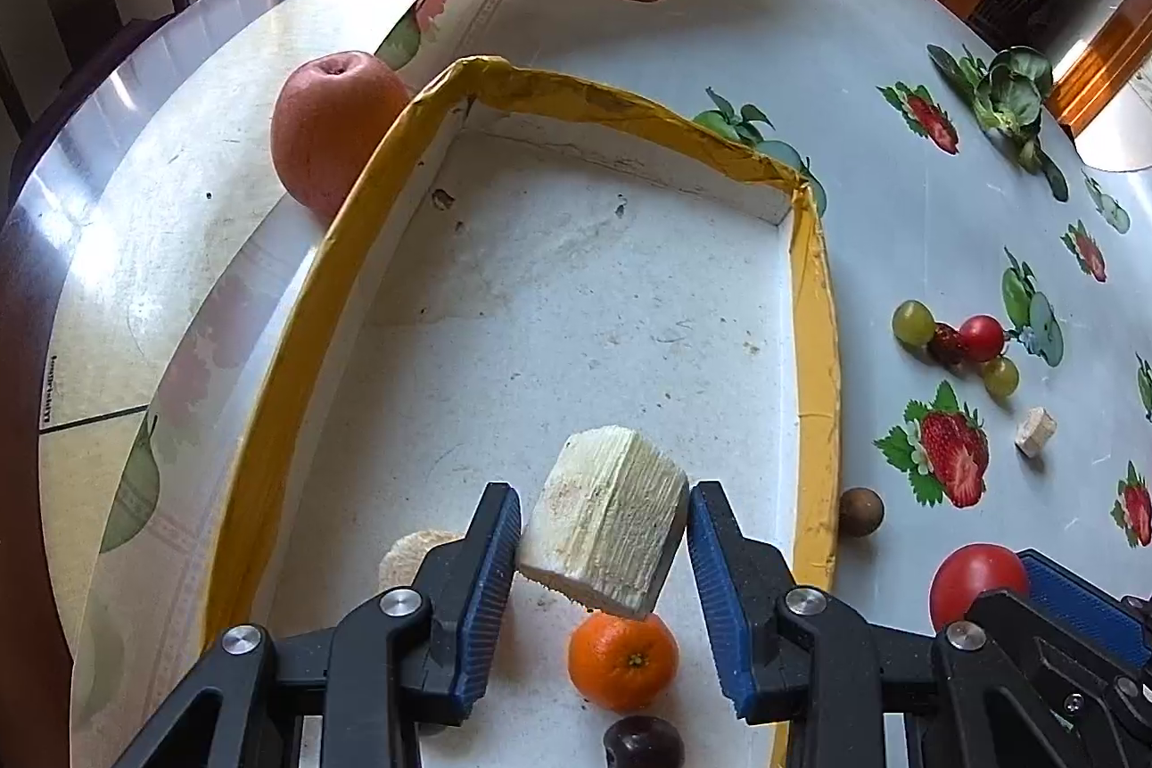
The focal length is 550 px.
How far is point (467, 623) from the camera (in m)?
0.075
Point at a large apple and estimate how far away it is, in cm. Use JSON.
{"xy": [333, 111], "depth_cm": 18.6}
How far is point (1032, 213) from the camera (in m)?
0.368
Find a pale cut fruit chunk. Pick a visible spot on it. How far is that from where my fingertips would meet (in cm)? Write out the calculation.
Where the fingertips would meet: at (601, 499), depth ~ 13.1 cm
Pale cut fruit chunk: at (611, 513), depth ~ 10.4 cm
Forward = object depth - fingertip depth = 10.4 - 13.1 = -2.7 cm
Right of the fingertips ~ 0.2 cm
Down from the fingertips ~ -0.4 cm
Total distance = sqrt(forward**2 + right**2 + down**2) = sqrt((-2.7)**2 + 0.2**2 + (-0.4)**2) = 2.7 cm
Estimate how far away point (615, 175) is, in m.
0.266
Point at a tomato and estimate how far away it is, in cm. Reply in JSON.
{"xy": [973, 570], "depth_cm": 11.2}
